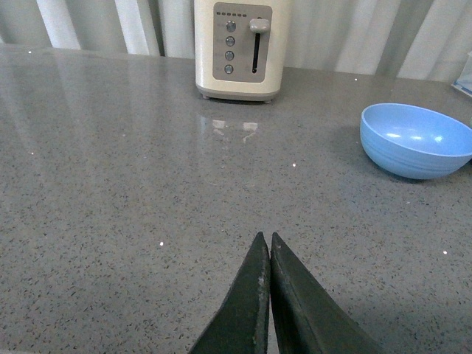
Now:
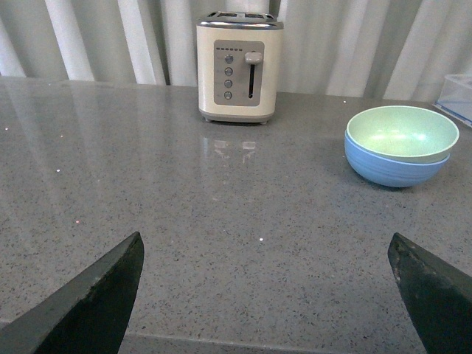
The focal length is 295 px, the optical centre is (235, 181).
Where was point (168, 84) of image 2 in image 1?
[162, 55]
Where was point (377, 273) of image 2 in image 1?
[401, 287]
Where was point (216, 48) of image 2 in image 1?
[216, 12]
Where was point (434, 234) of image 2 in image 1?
[463, 237]
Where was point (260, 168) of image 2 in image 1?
[264, 154]
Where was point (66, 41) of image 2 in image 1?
[46, 2]
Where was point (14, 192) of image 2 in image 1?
out of view
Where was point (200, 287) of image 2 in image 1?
[193, 304]
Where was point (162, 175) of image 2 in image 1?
[152, 160]
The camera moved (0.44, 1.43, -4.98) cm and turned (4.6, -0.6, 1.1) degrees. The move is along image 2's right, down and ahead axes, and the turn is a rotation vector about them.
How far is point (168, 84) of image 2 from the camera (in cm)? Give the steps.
Same point in image 1: (162, 55)
Lens distortion: small
Corrected for the turn = (162, 55) rotated by (-4.6, 0.6, -1.1) degrees = (165, 84)
Shift in x = 165 - 168 = -3 px, too small to triangulate
Depth ~ 81.3 cm
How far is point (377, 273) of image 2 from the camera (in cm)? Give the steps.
Same point in image 1: (401, 287)
Lens distortion: small
Corrected for the turn = (401, 287) rotated by (-4.6, 0.6, -1.1) degrees = (413, 312)
Shift in y = 312 - 273 = 39 px
Pixels from centre = 312 - 181 = 131 px
Depth = (focal length * move down - pixels from centre * move ahead) / shift = (295 * 1.43 - 131 * (-4.98)) / 39 = (421.85 - (-652.38)) / 39 = 1074.23 / 39 = 27.5 cm
